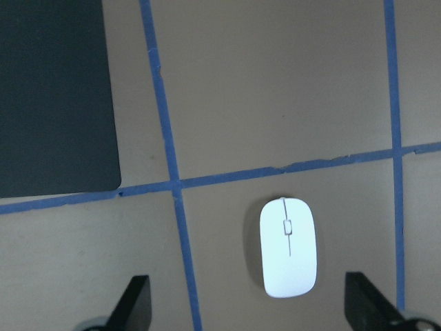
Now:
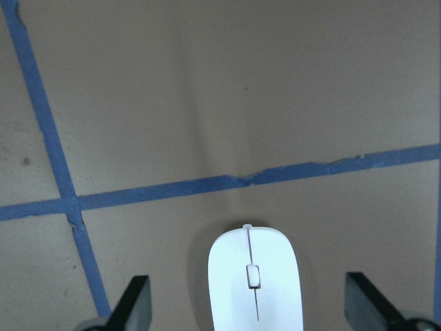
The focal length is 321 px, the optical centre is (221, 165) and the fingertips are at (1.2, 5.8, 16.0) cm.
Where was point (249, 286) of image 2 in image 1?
[285, 233]
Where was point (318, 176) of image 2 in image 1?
[324, 168]
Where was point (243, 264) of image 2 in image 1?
[281, 219]
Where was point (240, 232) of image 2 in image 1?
[279, 200]
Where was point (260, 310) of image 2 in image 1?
[291, 249]
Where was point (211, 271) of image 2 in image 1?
[262, 224]
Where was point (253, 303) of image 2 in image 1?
[287, 244]
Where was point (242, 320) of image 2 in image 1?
[279, 256]
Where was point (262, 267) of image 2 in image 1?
[292, 221]
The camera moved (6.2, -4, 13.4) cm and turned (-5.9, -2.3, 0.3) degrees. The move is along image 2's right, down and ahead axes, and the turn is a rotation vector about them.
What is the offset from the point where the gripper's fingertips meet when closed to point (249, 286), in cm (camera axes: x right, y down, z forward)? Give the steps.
Same point in image 1: (285, 233)
Lens distortion: small
Without the rotation = (285, 233) rotated by (5.9, 2.3, -0.3) degrees = (298, 199)
Parallax in y = 199 - 286 = -87 px
Pixels from centre = 199 - 165 = 34 px
Depth = (focal length * move down - pixels from centre * move ahead) / parallax = (321 * (-4) - 34 * 13.4) / (-87) = (-1284 - 455.6) / (-87) = -1739.6 / (-87) = 20.0 cm
Right of the camera = (x - centre x) * depth / focal length = (249 - 221) * 20.0 / 321 = 1.7 cm
Down from the camera = (y - centre y) * depth / focal length = (286 - 165) * 20.0 / 321 = 7.5 cm
Offset = (right, down, depth) - fingertips = (1.7, 7.5, 20.0) - (1.2, 5.8, 16.0) = (0.5, 1.7, 4.0) cm
Is that point where the fingertips would close? no
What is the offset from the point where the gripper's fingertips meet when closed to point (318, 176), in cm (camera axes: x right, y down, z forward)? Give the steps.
Same point in image 1: (324, 168)
Lens distortion: small
Without the rotation = (324, 168) rotated by (5.9, 2.3, -0.3) degrees = (339, 134)
Parallax in y = 134 - 176 = -42 px
Pixels from centre = 134 - 165 = -31 px
Depth = (focal length * move down - pixels from centre * move ahead) / parallax = (321 * (-4) - (-31) * 13.4) / (-42) = (-1284 - (-415.4)) / (-42) = -868.6 / (-42) = 20.7 cm
Right of the camera = (x - centre x) * depth / focal length = (318 - 221) * 20.7 / 321 = 6.3 cm
Down from the camera = (y - centre y) * depth / focal length = (176 - 165) * 20.7 / 321 = 0.7 cm
Offset = (right, down, depth) - fingertips = (6.3, 0.7, 20.7) - (1.2, 5.8, 16.0) = (5.1, -5.1, 4.7) cm
Is that point where the fingertips would close? no
